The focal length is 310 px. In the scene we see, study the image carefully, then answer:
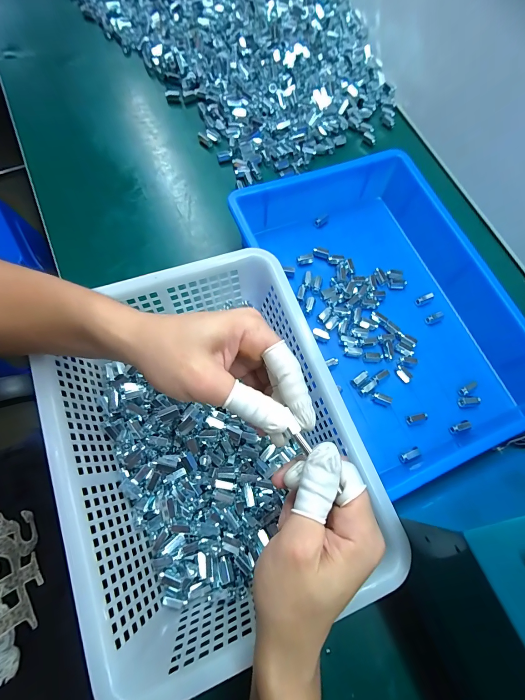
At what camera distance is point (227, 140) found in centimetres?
49.3

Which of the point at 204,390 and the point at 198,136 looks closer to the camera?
the point at 204,390

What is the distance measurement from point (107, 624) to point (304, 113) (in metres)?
0.649

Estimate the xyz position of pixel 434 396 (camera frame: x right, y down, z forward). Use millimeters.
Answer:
(205, 58, 346)

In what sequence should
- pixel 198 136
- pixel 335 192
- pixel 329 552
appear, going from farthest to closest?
pixel 198 136 > pixel 335 192 > pixel 329 552

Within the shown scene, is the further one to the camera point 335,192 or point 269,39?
point 269,39

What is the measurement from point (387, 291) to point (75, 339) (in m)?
0.347

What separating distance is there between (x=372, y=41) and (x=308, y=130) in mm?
221

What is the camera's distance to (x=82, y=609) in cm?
19.5

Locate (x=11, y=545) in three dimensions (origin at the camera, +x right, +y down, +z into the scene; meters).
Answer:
(-0.227, 0.180, 0.273)

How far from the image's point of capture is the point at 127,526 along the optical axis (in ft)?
0.861

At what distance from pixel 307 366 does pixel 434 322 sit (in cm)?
20.5

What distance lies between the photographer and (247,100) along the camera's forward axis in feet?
1.690

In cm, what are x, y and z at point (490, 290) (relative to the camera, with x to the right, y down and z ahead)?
(27.3, -6.7, 35.9)

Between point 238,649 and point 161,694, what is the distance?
0.174 feet

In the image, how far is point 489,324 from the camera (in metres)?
0.364

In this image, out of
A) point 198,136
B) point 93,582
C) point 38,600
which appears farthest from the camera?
point 198,136

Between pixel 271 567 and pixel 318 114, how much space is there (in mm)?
598

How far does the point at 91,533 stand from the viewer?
8.90 inches

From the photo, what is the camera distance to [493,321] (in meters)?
0.359

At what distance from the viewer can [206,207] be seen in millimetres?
449

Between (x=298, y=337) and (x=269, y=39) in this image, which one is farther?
(x=269, y=39)

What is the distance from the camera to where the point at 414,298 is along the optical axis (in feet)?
1.291
